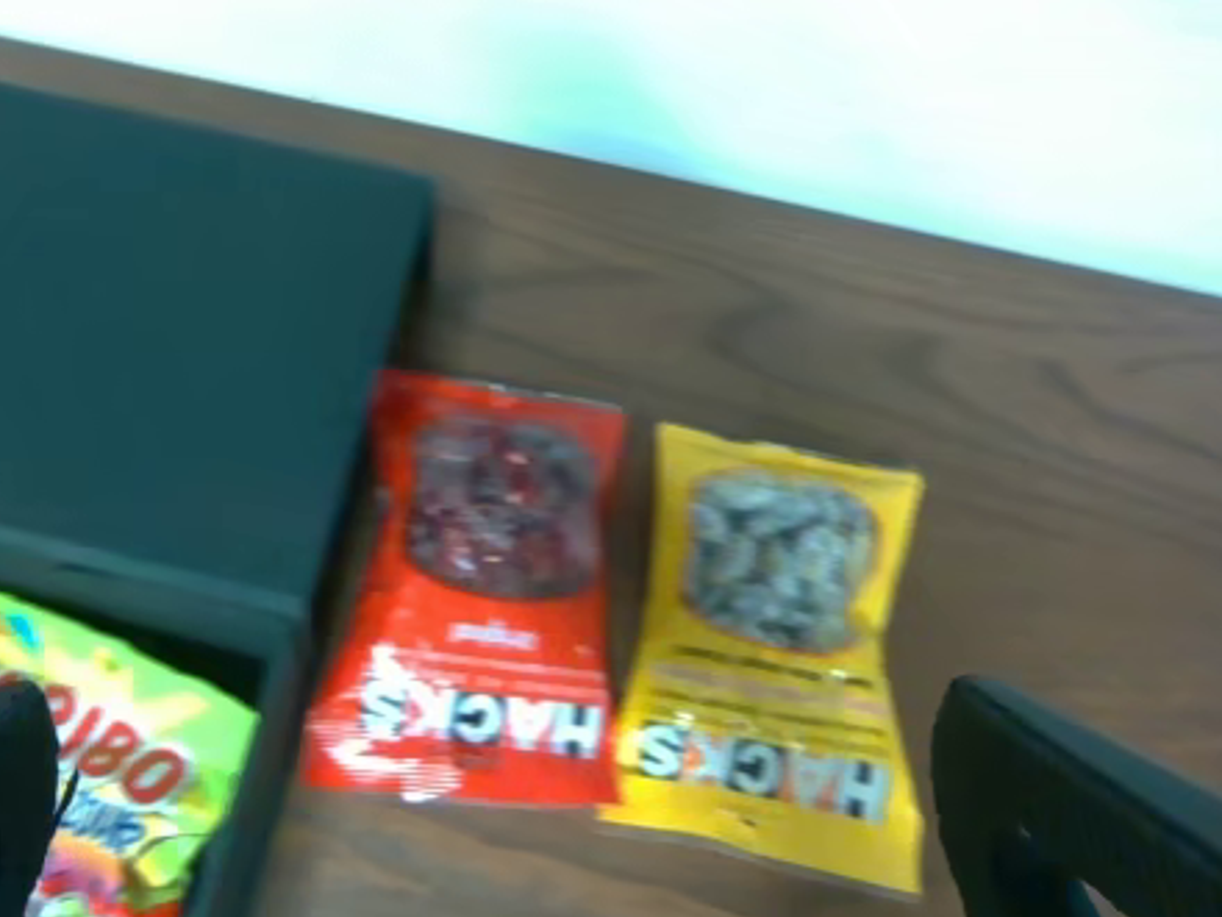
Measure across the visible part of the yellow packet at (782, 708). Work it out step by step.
Real size ≈ 16.2 cm
Endpoints: (760, 855), (820, 456)
Apparent size = √((820 - 760)² + (855 - 456)²) = 403 px
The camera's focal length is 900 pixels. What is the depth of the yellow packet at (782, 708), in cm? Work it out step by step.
Distance = focal length · real size / apparent size = 900 · 16.2 / 403 = 36.2 cm
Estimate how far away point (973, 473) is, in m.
0.416
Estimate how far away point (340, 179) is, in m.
0.356
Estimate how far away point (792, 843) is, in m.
0.322
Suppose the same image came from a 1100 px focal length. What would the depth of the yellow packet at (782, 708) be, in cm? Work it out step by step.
Distance = focal length · real size / apparent size = 1100 · 16.2 / 403 = 44.2 cm
